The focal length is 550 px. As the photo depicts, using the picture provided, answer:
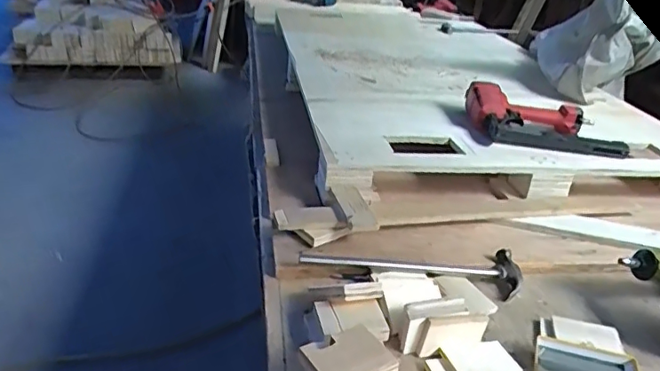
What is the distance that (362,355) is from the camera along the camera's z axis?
2.037 feet

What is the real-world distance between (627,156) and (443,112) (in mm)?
399

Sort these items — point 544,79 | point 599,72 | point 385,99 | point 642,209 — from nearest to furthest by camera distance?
1. point 642,209
2. point 385,99
3. point 599,72
4. point 544,79

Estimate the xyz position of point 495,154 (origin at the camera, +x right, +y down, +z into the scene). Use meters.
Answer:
(0.334, -0.062, 1.104)

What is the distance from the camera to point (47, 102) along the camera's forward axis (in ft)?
7.345

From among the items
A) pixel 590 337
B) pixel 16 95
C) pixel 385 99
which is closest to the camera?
pixel 590 337

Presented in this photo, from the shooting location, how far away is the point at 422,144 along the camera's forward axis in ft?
3.686

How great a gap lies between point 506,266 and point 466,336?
7.89 inches

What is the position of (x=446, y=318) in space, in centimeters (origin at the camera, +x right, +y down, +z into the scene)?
(15.5, 17.7, 72.7)

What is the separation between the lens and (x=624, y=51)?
141.2 centimetres

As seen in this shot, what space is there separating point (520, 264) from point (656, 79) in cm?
205.0

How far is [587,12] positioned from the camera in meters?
1.498

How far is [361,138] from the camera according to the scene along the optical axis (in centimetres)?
112.2

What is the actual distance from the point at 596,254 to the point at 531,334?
25.8 centimetres

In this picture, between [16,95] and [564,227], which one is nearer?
[564,227]

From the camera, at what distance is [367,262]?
86.4 cm

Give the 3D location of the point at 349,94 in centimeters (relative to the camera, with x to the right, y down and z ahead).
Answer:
(4.5, -20.8, 124.7)

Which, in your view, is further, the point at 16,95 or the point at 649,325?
the point at 16,95

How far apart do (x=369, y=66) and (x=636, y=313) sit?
982mm

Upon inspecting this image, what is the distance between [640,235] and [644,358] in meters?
0.329

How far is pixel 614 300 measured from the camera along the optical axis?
34.51 inches

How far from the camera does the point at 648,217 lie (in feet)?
3.533

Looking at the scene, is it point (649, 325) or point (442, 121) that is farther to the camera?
point (442, 121)
